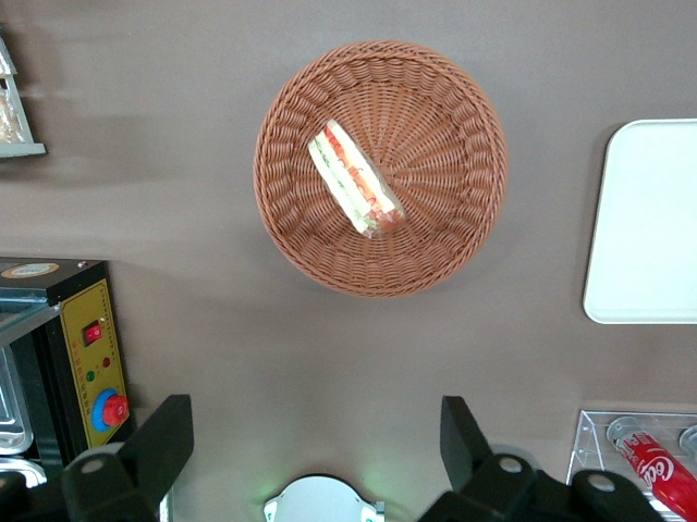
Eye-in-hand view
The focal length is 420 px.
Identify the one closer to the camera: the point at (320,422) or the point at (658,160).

The point at (658,160).

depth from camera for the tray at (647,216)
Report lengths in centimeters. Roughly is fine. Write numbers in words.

Fifty-four centimetres.

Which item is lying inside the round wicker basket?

A wrapped sandwich

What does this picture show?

It shows a gripper's view of a grey surface with food, containers and a black and yellow machine on it.

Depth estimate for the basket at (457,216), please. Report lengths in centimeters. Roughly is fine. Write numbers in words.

Fifty-three centimetres.

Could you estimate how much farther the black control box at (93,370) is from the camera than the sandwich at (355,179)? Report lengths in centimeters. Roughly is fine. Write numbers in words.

Twelve centimetres.

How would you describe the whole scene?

A grey tabletop is seen from above, with a round wicker basket holding a wrapped sandwich near the top and a pale rectangular tray at the right. A black machine with a yellow control panel sits at the left, and a red bottle lies in a clear container at the lower right. Black gripper fingers reach in from the bottom edge.

